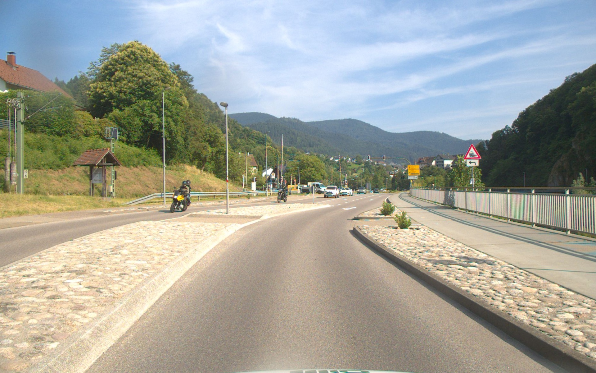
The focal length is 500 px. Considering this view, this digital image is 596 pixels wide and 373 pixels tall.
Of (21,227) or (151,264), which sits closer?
(151,264)

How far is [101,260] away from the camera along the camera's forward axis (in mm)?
8704

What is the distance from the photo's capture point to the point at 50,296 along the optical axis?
5.61 metres

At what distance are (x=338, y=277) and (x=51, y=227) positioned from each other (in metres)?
16.1

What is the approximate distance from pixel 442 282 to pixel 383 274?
1.42m

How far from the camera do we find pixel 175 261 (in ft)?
29.4

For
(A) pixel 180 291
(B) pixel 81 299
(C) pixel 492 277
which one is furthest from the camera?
(C) pixel 492 277

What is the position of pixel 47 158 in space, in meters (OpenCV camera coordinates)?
(-25.16, -2.40, 49.42)

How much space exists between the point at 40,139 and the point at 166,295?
5114 centimetres

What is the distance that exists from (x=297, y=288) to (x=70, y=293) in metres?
3.03

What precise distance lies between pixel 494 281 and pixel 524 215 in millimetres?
10451

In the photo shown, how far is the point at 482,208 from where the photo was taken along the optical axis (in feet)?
72.2

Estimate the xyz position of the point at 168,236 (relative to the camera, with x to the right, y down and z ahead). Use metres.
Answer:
(-3.62, 1.37, 13.51)

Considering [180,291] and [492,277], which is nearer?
[180,291]

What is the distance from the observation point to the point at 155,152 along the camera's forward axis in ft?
244

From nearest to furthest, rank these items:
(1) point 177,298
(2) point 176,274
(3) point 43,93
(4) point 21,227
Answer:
(1) point 177,298 → (2) point 176,274 → (4) point 21,227 → (3) point 43,93

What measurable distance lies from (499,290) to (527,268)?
2.35 metres

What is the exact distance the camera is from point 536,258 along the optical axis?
31.2 ft

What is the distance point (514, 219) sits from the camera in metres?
17.6

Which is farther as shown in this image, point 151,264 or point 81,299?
point 151,264

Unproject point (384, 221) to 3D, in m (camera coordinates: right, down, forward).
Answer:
(3.86, 1.69, 23.65)

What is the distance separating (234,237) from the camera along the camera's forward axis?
15868 millimetres

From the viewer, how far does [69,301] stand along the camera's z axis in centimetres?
537
